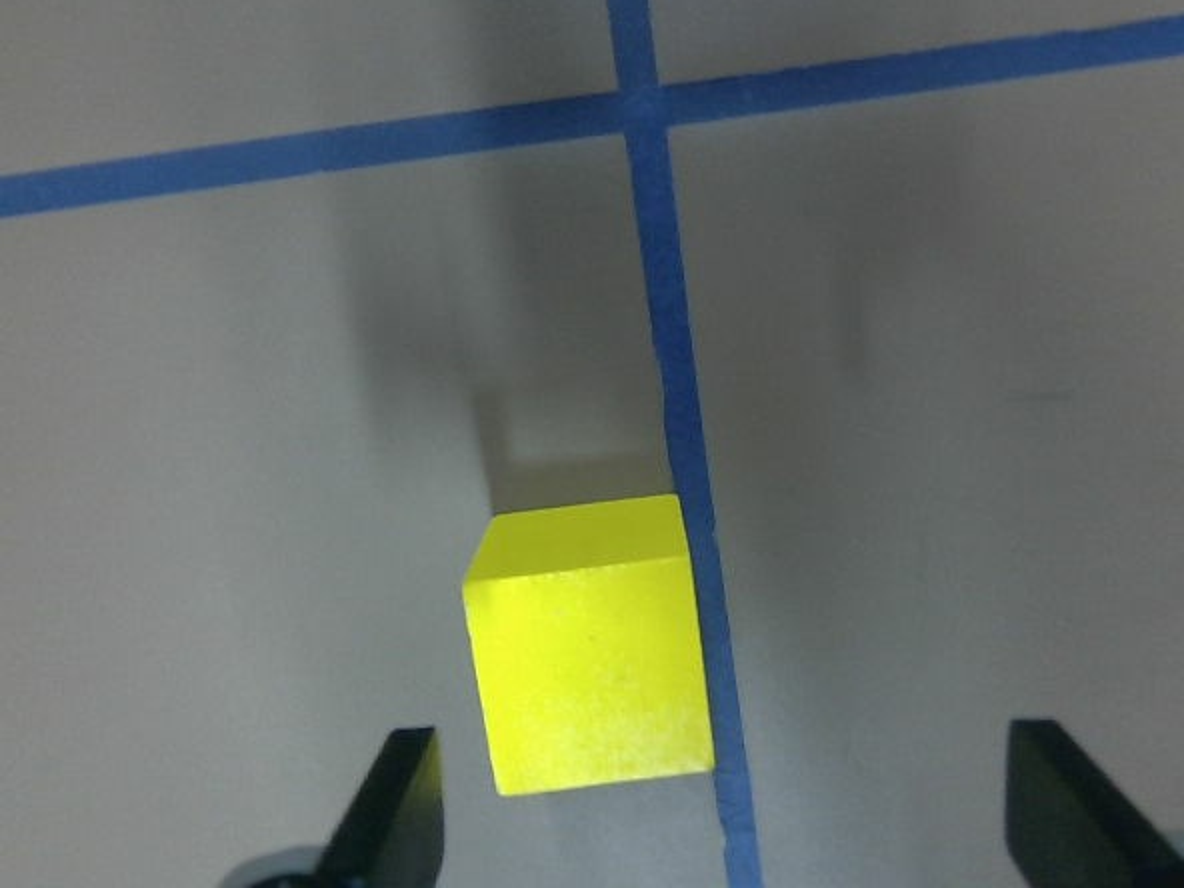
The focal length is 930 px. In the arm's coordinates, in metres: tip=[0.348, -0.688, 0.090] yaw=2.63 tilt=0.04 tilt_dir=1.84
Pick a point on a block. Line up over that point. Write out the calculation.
Block: pixel (581, 603)
Going straight down, the gripper lands at: (698, 649)
Gap right in the picture ≈ -0.025 m
Gap up in the picture ≈ 0.011 m
Picture right, in the arm's axes = (cos(yaw), sin(yaw)) = (cos(2.63), sin(2.63)) = (-0.872, 0.490)
Picture up, in the arm's axes = (-sin(yaw), cos(yaw)) = (-0.490, -0.872)
Move = gap right × picture right + gap up × picture up = -0.025 × (-0.872, 0.490) + 0.011 × (-0.490, -0.872) = (0.016, -0.022) m
Target = tip + move = (0.348, -0.688) + (0.016, -0.022) = (0.364, -0.710) m
Length of the move = √(0.016² + (-0.022)²) = 0.027 m
Lined up to begin with (within 0.02 m)? 0.027 ≥ 0.02, so no
